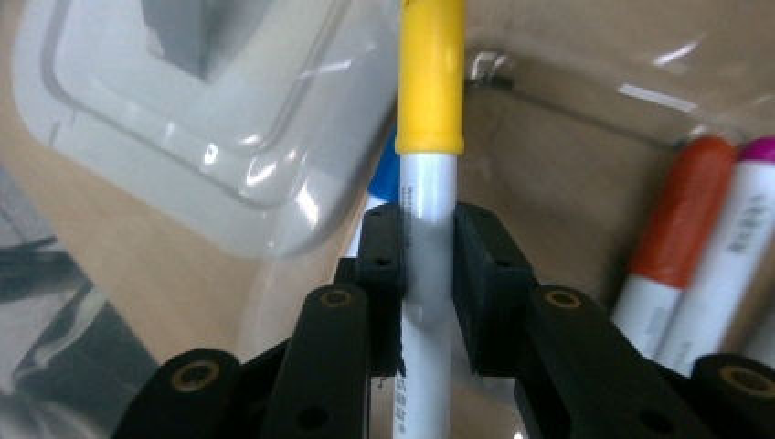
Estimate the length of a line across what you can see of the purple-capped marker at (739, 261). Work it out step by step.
Physical size ≈ 1.6 cm
Edges: (706, 247), (757, 269)
Size in the image = √((757 − 706)² + (269 − 247)²) = 56 px
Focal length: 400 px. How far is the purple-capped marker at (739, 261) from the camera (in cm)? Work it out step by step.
Distance = focal length × physical size / size in the image = 400 × 1.6 / 56 = 11.4 cm
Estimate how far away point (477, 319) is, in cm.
7.8
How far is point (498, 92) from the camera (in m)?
0.147
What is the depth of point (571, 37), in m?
0.141
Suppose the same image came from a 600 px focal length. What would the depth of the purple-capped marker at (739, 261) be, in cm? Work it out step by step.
Distance = focal length × physical size / size in the image = 600 × 1.6 / 56 = 17.1 cm
